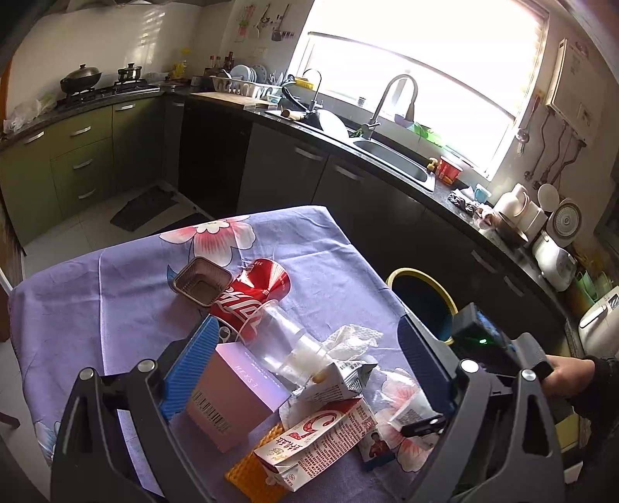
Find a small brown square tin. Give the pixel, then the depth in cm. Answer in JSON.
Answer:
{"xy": [201, 281], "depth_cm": 32.5}

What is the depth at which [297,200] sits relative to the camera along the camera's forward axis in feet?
3.35

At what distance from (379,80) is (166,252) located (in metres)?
1.44

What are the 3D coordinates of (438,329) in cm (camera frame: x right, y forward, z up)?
(35.4, 55.5, -20.5)

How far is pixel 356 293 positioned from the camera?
403 millimetres

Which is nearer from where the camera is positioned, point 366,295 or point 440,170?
point 366,295

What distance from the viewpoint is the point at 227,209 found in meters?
1.30

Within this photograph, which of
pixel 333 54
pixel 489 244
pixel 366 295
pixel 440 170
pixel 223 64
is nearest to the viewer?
pixel 366 295

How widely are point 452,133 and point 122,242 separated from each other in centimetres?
204.4

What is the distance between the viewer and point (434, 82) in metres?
0.94

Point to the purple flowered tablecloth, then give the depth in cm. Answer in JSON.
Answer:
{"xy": [128, 279], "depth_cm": 26.8}

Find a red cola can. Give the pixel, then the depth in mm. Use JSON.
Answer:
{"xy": [252, 298], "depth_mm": 251}

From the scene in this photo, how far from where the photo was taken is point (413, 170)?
3.412ft

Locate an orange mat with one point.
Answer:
(255, 472)

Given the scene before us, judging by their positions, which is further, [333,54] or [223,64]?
[223,64]

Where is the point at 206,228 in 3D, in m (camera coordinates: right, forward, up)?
(-0.167, 0.370, 0.041)

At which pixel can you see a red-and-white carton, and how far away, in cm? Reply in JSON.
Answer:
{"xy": [321, 437], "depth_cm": 16.2}

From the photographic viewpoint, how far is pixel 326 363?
0.23 m

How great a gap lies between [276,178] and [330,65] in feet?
3.07

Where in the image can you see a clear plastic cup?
[286,344]

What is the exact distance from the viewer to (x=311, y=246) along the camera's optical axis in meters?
0.45

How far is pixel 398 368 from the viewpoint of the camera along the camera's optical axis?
312mm

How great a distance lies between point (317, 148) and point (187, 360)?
2.950 feet
